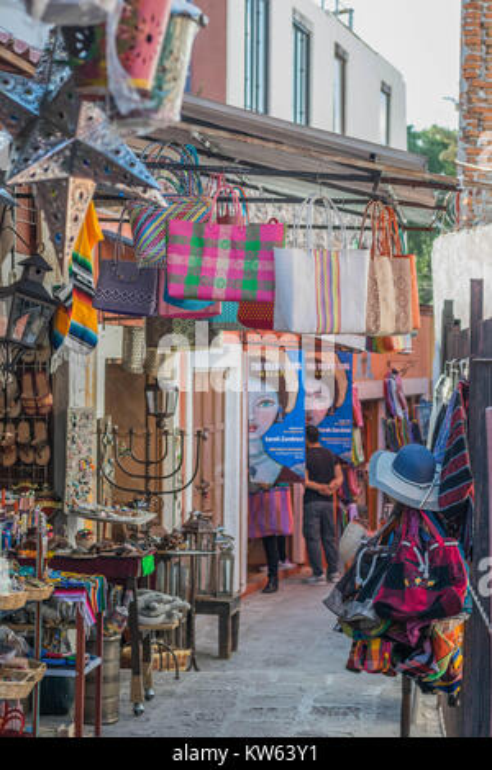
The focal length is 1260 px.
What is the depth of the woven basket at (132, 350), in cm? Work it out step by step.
Edge pixels: (135, 325), (135, 374)
Actual size ~ 38.8 cm
Size in the image = 374 - 325 = 49 px
Distance = focal length * actual size / size in the image = 1260 * 38.8 / 49 = 997.7 cm
